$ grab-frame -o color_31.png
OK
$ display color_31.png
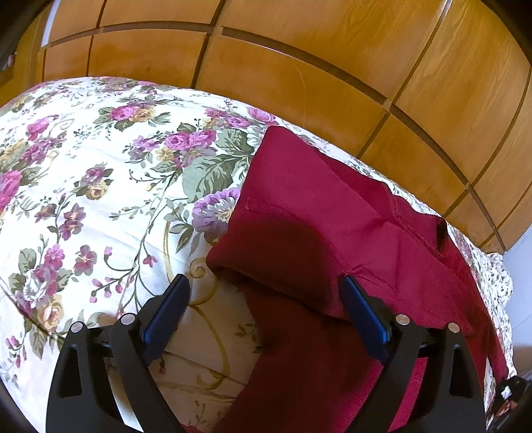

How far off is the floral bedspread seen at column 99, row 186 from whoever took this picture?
About 11.7cm.

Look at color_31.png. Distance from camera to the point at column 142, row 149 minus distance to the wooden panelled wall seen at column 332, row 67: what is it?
About -13.0cm.

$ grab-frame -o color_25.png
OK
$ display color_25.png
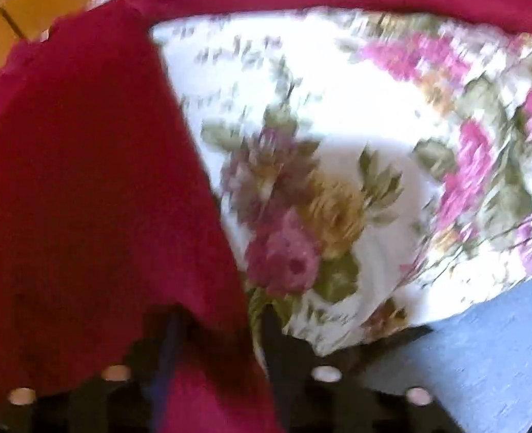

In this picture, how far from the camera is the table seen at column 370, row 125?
About 15.7cm.

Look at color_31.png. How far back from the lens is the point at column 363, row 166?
About 33.5cm.

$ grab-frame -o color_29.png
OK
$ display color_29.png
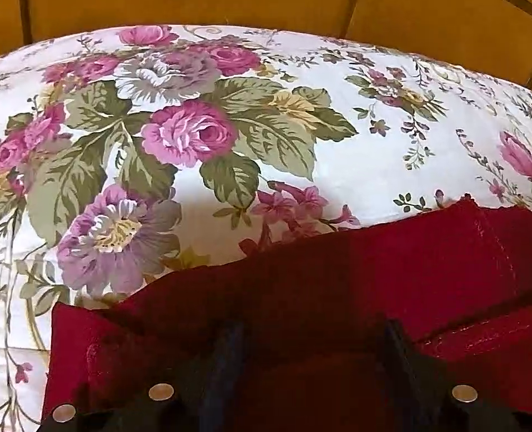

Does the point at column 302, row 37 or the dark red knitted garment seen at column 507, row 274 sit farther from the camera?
The point at column 302, row 37.

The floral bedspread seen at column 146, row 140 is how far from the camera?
About 17.3cm.

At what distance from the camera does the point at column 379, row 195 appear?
About 16.8cm.

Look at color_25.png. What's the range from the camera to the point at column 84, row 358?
About 12.2cm.

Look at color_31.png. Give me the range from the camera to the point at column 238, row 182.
About 17.8cm.

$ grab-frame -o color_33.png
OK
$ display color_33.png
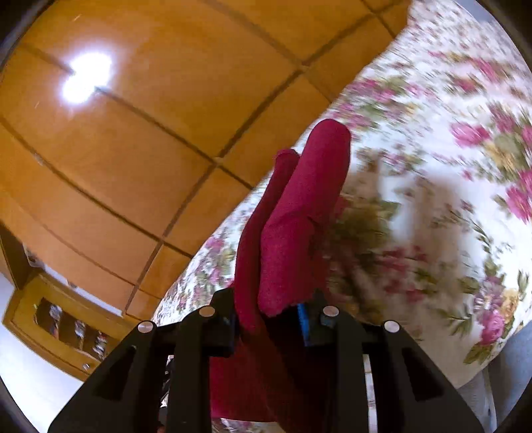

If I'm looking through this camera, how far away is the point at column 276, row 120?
About 51.2cm.

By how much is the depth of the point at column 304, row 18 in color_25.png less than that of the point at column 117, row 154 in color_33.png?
28.9cm.

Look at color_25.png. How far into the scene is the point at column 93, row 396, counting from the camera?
About 5.7cm.

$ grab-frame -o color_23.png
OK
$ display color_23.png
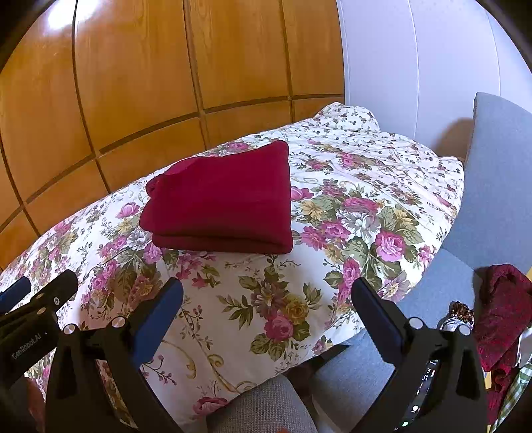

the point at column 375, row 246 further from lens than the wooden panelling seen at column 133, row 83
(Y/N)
N.

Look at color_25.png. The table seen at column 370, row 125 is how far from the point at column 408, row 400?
About 13.2cm.

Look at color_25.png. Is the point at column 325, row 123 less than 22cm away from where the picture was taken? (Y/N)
Y.

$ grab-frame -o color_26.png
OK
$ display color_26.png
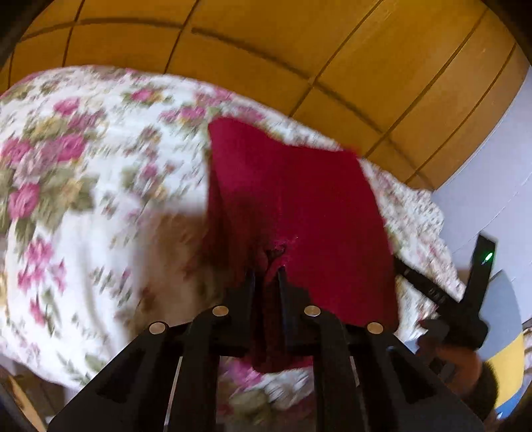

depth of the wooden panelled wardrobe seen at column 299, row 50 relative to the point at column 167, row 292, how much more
About 26.5cm.

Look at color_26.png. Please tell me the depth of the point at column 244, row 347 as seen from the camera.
About 6.0cm.

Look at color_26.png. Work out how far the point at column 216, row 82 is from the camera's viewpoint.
About 46.9cm.

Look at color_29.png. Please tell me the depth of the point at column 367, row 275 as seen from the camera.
About 13.0cm.

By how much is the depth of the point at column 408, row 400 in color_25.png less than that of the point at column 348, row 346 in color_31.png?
2.9cm.

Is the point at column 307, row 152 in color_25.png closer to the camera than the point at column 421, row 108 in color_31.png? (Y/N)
Y.

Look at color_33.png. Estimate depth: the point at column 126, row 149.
About 48.7cm.

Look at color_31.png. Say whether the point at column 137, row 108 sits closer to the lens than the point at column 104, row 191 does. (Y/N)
N.

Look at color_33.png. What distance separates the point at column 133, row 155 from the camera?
About 50.4cm.

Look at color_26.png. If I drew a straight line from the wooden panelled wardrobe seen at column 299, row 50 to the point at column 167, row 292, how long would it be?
About 61.7cm.

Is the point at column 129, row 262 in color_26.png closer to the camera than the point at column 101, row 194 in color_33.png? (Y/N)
Y.

